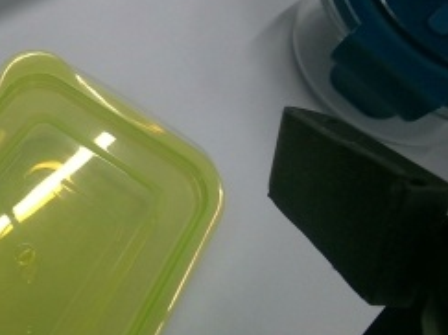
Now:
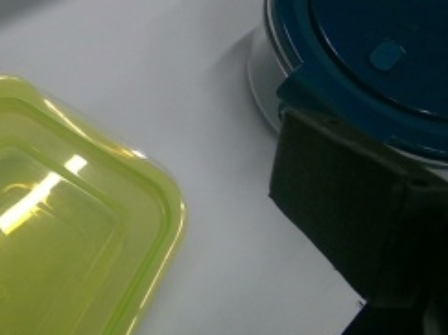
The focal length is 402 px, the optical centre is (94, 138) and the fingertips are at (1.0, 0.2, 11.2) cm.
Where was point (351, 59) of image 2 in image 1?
[409, 23]
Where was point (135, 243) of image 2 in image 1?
[170, 222]
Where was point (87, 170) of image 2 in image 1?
[120, 147]
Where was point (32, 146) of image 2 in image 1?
[64, 123]
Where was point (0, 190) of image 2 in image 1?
[31, 168]
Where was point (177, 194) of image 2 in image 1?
[213, 171]
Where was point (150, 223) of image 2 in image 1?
[185, 201]
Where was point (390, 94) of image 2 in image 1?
out of view
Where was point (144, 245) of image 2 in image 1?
[179, 224]
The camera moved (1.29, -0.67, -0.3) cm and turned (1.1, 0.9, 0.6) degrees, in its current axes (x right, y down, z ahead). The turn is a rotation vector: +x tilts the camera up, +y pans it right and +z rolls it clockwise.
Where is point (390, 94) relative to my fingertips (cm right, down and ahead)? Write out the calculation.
In image 1: out of view, so can't triangulate
Depth ≈ 18.4 cm
Right of the camera ≈ 13.7 cm
Down from the camera ≈ -2.0 cm
From the fingertips = (right, down, depth) - fingertips = (13.7, -2.0, 18.4) - (1.0, 0.2, 11.2) = (12.7, -2.2, 7.2) cm
Would closing now pinch that exact spot? no
